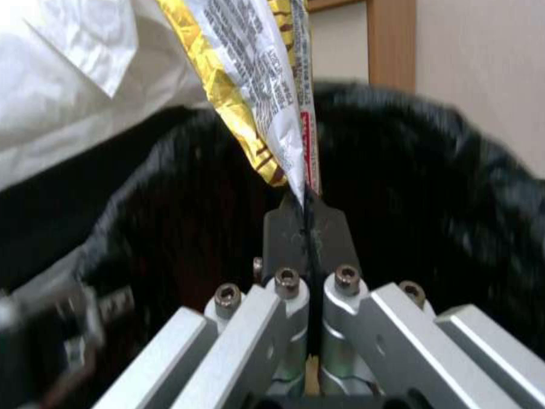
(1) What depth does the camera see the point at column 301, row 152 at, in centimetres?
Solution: 12.5 cm
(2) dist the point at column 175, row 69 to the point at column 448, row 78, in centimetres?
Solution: 68.3 cm
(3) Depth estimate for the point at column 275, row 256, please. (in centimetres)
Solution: 10.3 cm
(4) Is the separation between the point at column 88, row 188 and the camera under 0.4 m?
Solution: no
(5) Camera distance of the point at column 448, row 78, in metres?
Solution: 0.760 m
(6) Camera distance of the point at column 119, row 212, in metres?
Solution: 0.206 m
